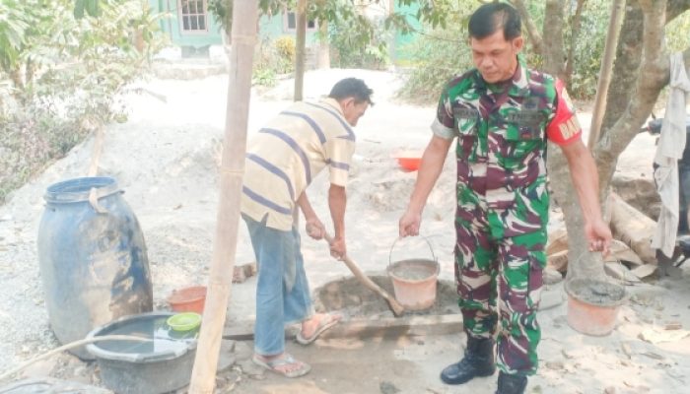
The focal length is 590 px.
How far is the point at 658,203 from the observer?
615cm

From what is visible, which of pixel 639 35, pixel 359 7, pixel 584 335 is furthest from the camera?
pixel 359 7

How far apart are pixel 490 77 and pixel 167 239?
3382mm

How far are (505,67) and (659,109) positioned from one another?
365 inches

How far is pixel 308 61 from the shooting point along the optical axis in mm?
16781

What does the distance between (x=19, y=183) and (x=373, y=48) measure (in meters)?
9.03

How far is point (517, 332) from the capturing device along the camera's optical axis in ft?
8.79

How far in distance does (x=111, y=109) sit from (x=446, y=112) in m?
6.46

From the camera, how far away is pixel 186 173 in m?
7.02

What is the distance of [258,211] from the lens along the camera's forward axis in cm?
294

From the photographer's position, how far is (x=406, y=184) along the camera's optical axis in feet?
21.3

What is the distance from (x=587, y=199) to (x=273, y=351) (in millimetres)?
1767

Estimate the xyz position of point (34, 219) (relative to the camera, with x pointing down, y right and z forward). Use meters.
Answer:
(0.23, -3.17, 6.04)

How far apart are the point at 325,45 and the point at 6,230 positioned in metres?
11.3

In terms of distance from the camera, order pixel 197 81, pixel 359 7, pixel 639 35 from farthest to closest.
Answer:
pixel 197 81, pixel 359 7, pixel 639 35

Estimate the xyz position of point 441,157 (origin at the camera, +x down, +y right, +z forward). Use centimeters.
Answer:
(-19, 47, 286)

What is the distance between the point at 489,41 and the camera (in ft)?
7.78

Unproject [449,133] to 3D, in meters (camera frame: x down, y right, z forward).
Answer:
(-0.30, 0.50, 2.79)

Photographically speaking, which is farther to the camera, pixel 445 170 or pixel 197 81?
pixel 197 81

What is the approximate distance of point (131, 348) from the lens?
3.01m

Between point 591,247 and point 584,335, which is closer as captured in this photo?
point 591,247

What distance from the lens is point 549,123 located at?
2529 mm

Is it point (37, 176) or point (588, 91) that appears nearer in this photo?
point (37, 176)
